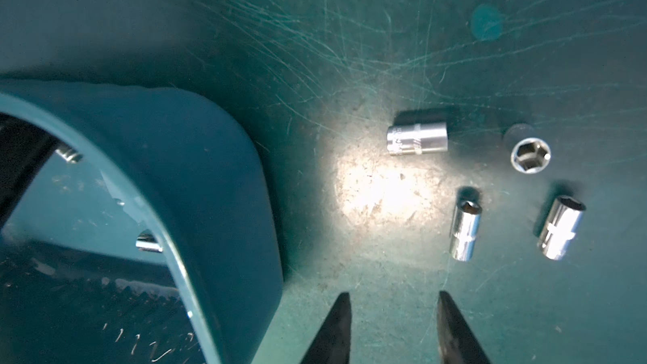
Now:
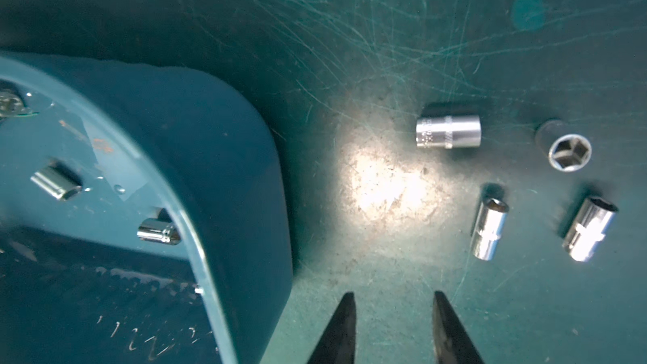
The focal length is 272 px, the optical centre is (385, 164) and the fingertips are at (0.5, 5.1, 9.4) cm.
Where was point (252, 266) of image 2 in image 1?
[235, 273]
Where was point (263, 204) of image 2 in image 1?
[246, 213]
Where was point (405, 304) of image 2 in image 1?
[392, 306]
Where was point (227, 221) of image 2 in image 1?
[207, 232]
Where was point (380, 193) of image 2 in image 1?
[361, 199]
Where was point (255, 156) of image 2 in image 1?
[238, 169]
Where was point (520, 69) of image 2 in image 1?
[484, 77]
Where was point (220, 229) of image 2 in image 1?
[200, 239]
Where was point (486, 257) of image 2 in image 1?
[464, 259]
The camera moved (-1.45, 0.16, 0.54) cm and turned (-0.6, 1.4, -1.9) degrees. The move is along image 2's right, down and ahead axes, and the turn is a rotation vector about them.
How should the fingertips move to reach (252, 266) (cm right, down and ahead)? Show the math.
Match in image 1: (235, 273)
Lens distortion: small
With the camera's turn undone = (235, 273) rotated by (0.6, -1.4, 1.9) degrees = (223, 266)
Parallax in x = 223 - 252 = -29 px
Pixels from centre = 223 - 385 = -162 px
Depth = (focal length * move right - pixels from centre * move ahead) / parallax = (272 * (-1.45) - (-162) * 0.54) / (-29) = (-394.4 - (-87.48)) / (-29) = -306.92 / (-29) = 10.6 cm
Right of the camera: about -5.2 cm
Down from the camera: about 3.7 cm
Offset = (right, down, depth) - fingertips = (-5.2, 3.7, 10.6) - (0.5, 5.1, 9.4) = (-5.7, -1.4, 1.2) cm
Between the fingers? no
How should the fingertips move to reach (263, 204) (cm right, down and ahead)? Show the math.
Match in image 1: (246, 213)
Lens distortion: small
With the camera's turn undone = (246, 213) rotated by (0.6, -1.4, 1.9) degrees = (236, 206)
Parallax in x = 236 - 263 = -27 px
Pixels from centre = 236 - 385 = -149 px
Depth = (focal length * move right - pixels from centre * move ahead) / parallax = (272 * (-1.45) - (-149) * 0.54) / (-27) = (-394.4 - (-80.46)) / (-27) = -313.94 / (-27) = 11.6 cm
Right of the camera = (x - centre x) * depth / focal length = (263 - 385) * 11.6 / 272 = -5.2 cm
Down from the camera = (y - centre y) * depth / focal length = (204 - 164) * 11.6 / 272 = 1.7 cm
Offset = (right, down, depth) - fingertips = (-5.2, 1.7, 11.6) - (0.5, 5.1, 9.4) = (-5.7, -3.4, 2.2) cm
Between the fingers? no
